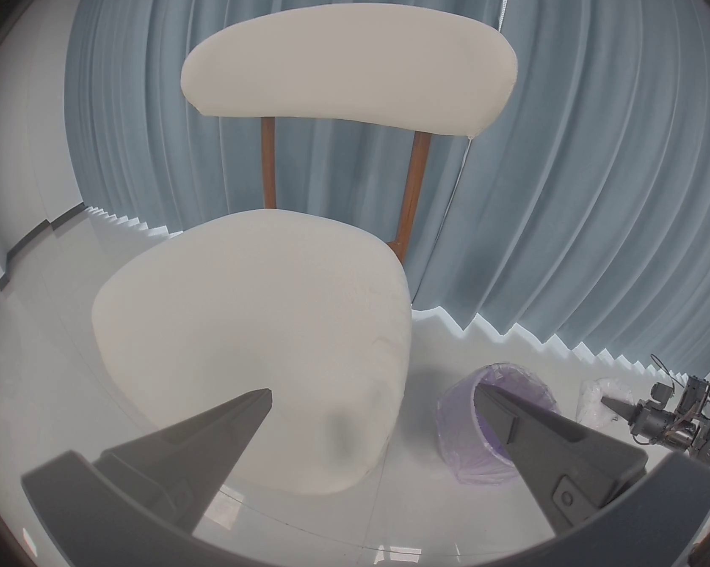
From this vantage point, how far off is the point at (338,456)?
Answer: 0.128 meters
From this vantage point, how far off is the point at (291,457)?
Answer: 0.123 meters
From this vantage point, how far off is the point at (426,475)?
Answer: 0.418 meters
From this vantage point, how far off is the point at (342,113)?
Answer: 0.291 meters
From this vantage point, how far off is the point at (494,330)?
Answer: 0.804 meters
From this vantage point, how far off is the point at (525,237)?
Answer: 0.590 meters
